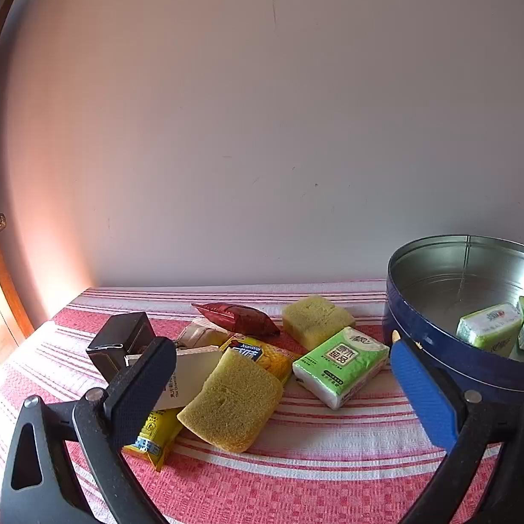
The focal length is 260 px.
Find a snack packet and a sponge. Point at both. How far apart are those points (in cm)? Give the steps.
Snack packet: pixel (237, 318), depth: about 22.1 cm
Sponge: pixel (316, 320), depth: about 24.3 cm
Offset in the image plane: about 7.1 cm
Depth offset = 24.3 - 22.1 = 2.2 cm
Straight-line distance = sqrt(offset in the image plane^2 + depth offset^2) = sqrt(7.1^2 + 2.2^2) = 7.4 cm
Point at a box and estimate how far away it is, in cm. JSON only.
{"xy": [120, 341], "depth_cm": 18.1}
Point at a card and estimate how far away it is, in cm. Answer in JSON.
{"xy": [190, 375], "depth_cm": 16.1}
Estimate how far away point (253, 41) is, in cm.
23.7
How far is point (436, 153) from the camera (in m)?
0.276
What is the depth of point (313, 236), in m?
0.343
